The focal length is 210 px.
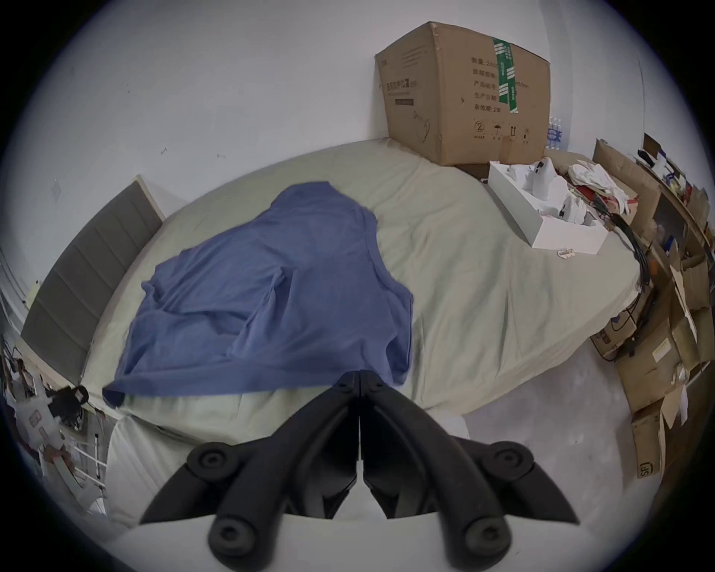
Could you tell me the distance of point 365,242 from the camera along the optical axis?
1.180 feet

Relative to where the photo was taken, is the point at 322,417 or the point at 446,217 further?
the point at 446,217

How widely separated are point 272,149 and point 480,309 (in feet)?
3.948

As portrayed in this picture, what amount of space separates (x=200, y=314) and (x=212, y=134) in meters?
1.090

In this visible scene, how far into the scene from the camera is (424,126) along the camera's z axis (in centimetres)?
58.5

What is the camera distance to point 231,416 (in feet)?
0.656

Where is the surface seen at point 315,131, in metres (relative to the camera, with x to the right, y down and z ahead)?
(-0.220, -0.820, 0.914)

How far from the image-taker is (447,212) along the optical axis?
0.396 meters

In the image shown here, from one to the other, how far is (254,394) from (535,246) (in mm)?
508

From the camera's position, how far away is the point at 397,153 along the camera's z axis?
2.342ft

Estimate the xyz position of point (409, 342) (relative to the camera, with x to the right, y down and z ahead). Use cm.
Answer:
(5.9, 6.3, 22.9)

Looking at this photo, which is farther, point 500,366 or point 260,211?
point 260,211

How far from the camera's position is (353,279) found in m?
0.305

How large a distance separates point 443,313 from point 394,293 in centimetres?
6.9

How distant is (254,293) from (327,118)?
3.428 feet

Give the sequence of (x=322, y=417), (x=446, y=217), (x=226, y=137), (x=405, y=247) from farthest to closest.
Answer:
(x=226, y=137), (x=446, y=217), (x=405, y=247), (x=322, y=417)

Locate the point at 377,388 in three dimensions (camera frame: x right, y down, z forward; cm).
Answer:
(0.9, 4.5, 8.5)

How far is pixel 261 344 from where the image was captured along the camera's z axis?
0.246 metres

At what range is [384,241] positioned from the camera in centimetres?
36.1

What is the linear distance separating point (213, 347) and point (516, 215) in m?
0.608

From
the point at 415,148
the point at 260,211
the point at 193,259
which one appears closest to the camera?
the point at 193,259

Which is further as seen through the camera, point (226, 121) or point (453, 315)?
point (226, 121)

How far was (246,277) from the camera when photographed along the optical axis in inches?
14.08
